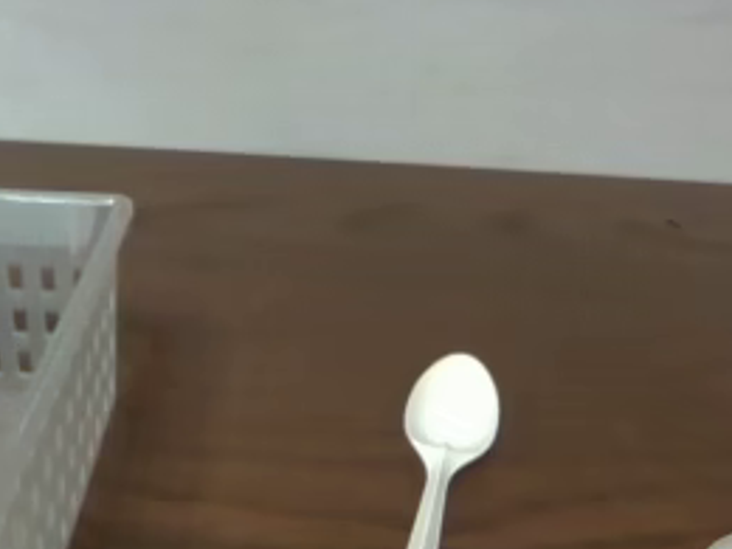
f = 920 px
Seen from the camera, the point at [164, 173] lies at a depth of 0.584 metres.
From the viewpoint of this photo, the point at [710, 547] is 0.339 metres away.
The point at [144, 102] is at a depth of 0.599 metres.
